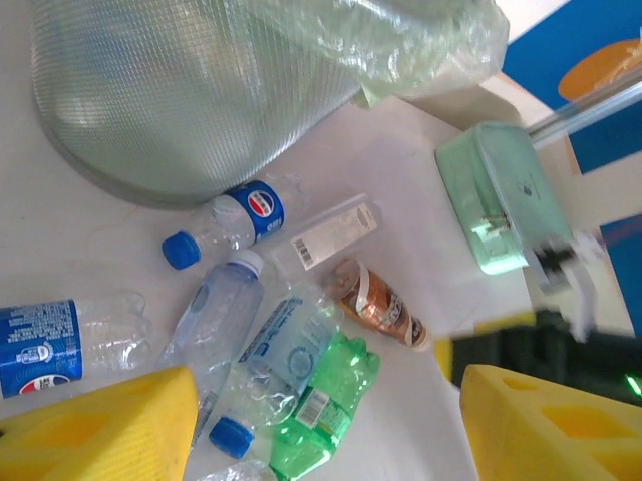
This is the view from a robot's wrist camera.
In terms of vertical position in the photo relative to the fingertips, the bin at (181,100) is further up.
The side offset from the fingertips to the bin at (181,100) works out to 0.08 metres to the left.
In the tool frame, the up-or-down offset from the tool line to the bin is 0.05 metres up.
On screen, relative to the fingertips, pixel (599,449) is lower.
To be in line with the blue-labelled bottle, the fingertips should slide 0.17 metres to the left.
